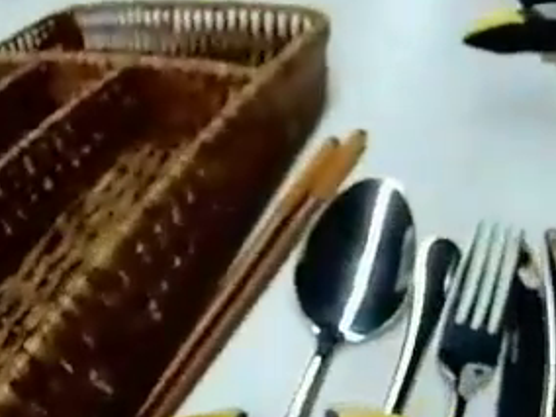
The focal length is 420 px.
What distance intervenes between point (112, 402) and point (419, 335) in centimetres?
10.6

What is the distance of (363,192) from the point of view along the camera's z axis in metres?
0.159

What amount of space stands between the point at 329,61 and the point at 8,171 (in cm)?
23.0

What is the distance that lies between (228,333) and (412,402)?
6.7 centimetres

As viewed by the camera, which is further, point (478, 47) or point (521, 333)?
point (478, 47)

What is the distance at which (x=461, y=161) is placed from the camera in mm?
209

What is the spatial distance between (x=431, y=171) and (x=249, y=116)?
0.324 feet

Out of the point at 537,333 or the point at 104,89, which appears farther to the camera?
the point at 104,89

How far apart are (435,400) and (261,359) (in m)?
0.060

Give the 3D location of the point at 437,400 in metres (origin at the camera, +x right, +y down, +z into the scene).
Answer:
(0.053, 0.062, 0.119)

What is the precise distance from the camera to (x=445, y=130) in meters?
0.230

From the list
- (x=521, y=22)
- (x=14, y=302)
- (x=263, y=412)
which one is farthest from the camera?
(x=521, y=22)

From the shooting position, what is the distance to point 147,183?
0.195m

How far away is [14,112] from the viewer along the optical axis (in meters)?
0.224

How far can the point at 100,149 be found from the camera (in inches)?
7.86

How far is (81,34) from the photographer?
0.323m

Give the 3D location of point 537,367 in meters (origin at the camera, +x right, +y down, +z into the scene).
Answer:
(0.096, 0.056, 0.123)

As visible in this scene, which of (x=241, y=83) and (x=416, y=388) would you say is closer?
(x=416, y=388)

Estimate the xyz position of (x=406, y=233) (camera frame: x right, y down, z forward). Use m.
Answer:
(0.047, 0.009, 0.149)

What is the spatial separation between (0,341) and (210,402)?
0.089 meters

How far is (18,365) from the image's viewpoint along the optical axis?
0.258ft

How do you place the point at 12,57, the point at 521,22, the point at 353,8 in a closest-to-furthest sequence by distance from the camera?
the point at 521,22, the point at 12,57, the point at 353,8

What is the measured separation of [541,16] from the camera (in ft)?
0.713
